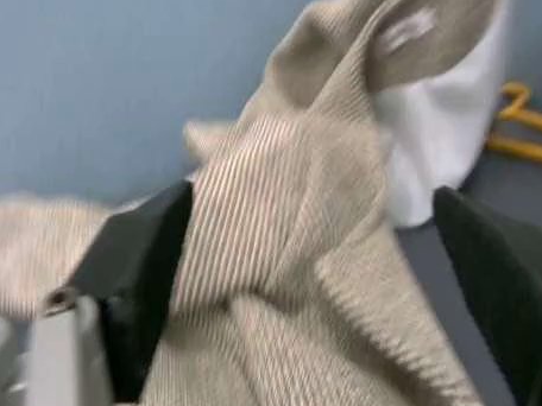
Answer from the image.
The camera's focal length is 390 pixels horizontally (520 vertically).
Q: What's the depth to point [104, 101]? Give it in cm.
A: About 56.1 cm
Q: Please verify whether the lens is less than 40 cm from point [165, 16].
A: No
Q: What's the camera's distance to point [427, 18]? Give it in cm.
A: About 32.8 cm
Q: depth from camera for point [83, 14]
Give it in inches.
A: About 20.5 in
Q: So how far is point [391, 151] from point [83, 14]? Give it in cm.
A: About 42.7 cm
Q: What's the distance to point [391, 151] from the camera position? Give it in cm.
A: About 36.0 cm
